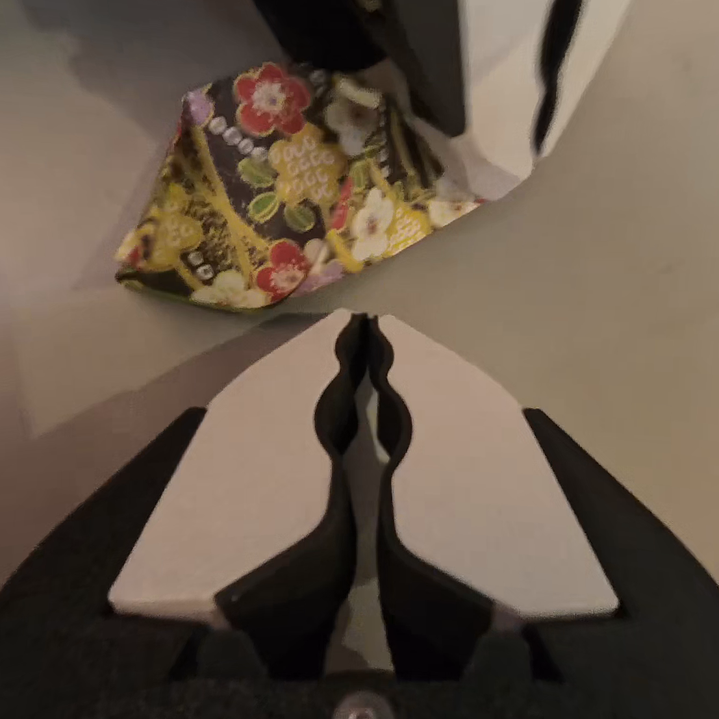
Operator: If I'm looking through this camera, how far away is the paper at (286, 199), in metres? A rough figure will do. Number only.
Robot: 0.14
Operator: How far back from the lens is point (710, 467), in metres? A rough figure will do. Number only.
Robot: 0.18
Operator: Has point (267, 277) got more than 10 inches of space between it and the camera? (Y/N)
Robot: N
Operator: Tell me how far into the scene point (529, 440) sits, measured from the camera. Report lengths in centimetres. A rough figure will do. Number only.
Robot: 9
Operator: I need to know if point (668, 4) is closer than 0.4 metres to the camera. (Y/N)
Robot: Y
